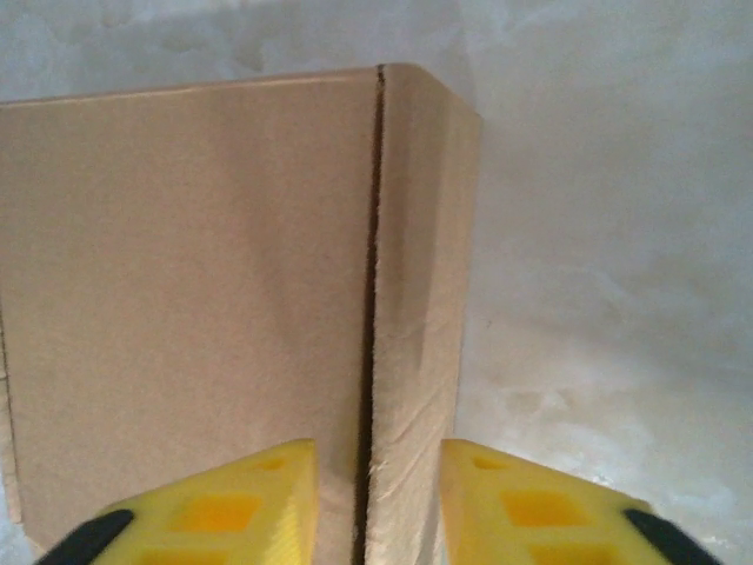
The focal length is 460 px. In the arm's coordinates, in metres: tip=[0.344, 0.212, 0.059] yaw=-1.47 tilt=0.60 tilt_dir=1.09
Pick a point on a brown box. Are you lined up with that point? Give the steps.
Brown box: at (233, 258)
Going straight down, the gripper lands at: (379, 462)
Gap right in the picture ≈ -0.033 m
Gap up in the picture ≈ 0.041 m
Picture right, in the arm's axes = (cos(yaw), sin(yaw)) = (cos(-1.47), sin(-1.47)) = (0.101, -0.995)
Picture up, in the arm's axes = (-sin(yaw), cos(yaw)) = (0.995, 0.101)
Move = gap right * picture right + gap up * picture up = -0.033 * (0.101, -0.995) + 0.041 * (0.995, 0.101) = (0.037, 0.037) m
Goal = tip + move = (0.344, 0.212) + (0.037, 0.037) = (0.381, 0.249) m
Distance to move = sqrt(0.037^2 + 0.037^2) = 0.052 m
Lined up (within 0.02 m)? 0.052 >= 0.02, so no
